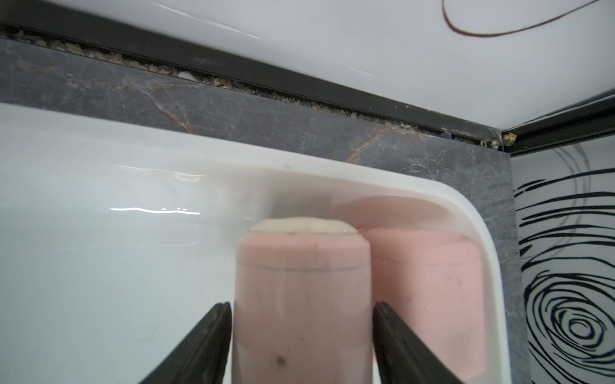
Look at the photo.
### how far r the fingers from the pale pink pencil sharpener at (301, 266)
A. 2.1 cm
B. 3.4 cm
B

